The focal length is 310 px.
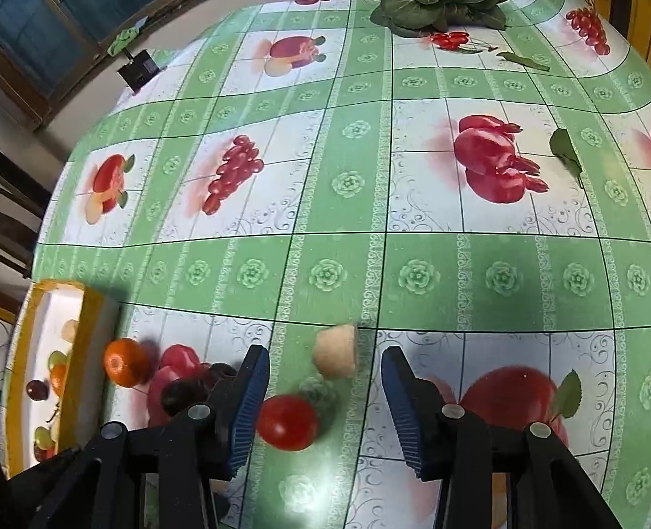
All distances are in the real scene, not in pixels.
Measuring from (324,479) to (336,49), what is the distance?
1.373ft

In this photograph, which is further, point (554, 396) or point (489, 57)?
point (489, 57)

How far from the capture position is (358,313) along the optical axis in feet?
0.545

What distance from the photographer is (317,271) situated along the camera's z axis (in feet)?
0.606

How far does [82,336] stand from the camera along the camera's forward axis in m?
0.185

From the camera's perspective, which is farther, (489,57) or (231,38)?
(231,38)

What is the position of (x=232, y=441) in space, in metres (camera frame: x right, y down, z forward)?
(-0.024, 0.045, 0.067)

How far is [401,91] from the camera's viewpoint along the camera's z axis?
0.239 m

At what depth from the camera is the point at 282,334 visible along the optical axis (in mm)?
174

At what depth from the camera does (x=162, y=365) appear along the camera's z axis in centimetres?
19.1

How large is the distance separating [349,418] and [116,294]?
0.785ft

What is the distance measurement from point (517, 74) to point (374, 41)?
0.583 ft

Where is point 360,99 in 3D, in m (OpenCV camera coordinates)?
(0.032, -0.149, 0.249)

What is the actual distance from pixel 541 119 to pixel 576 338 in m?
0.176

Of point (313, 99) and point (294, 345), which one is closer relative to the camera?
point (294, 345)

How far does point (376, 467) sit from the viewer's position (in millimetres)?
128

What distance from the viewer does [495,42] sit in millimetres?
248
